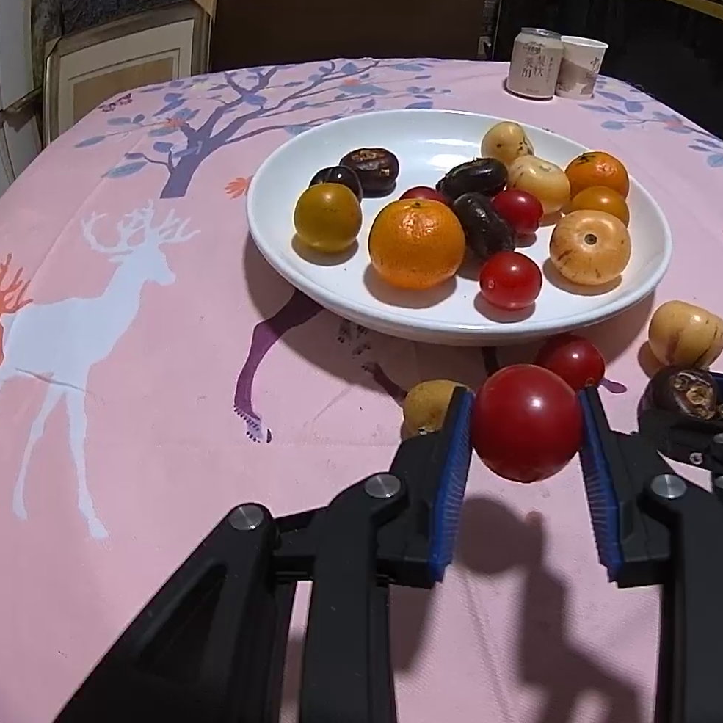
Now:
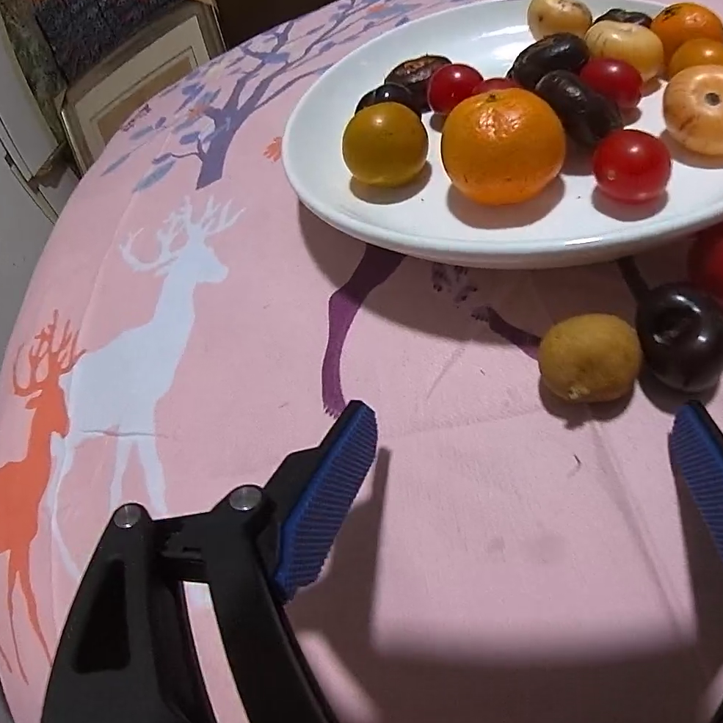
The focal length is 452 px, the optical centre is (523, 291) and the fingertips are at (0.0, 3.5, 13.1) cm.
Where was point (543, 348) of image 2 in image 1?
[408, 397]
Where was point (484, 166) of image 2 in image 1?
[398, 256]
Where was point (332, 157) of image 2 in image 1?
[285, 214]
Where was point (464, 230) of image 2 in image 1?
[371, 300]
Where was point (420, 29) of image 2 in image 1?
[380, 120]
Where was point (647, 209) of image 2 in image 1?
[515, 315]
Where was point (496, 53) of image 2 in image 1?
[435, 159]
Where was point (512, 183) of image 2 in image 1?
[416, 274]
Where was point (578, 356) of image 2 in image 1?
[431, 405]
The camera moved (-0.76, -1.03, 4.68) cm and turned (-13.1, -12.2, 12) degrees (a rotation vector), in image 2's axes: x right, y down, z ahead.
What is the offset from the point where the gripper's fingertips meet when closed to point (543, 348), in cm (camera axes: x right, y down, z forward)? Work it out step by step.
In image 1: (408, 397)
Lens distortion: too large to triangulate
Estimated depth ~ 12.6 cm
Right of the camera = (x - centre x) * depth / focal length = (543 - 523) * 12.6 / 452 = 0.6 cm
Down from the camera = (y - centre y) * depth / focal length = (348 - 291) * 12.6 / 452 = 1.6 cm
Offset = (right, down, depth) - fingertips = (0.6, 1.6, 12.6) - (0.0, 3.5, 13.1) = (0.6, -1.9, -0.5) cm
Would closing now pinch that exact spot? no
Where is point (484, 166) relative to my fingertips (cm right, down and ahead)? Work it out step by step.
In image 1: (398, 256)
Lens distortion: small
With the camera's turn undone = (398, 256) rotated by (13.1, 12.2, -12) degrees = (479, 169)
Parallax in x = 479 - 484 = -5 px, too small to triangulate
Estimated depth ~ 15.3 cm
Right of the camera = (x - centre x) * depth / focal length = (484 - 523) * 15.3 / 452 = -1.3 cm
Down from the camera = (y - centre y) * depth / focal length = (166 - 291) * 15.3 / 452 = -4.2 cm
Offset = (right, down, depth) - fingertips = (-1.3, -4.2, 15.3) - (0.0, 3.5, 13.1) = (-1.3, -7.7, 2.2) cm
Would closing now pinch that exact spot? no
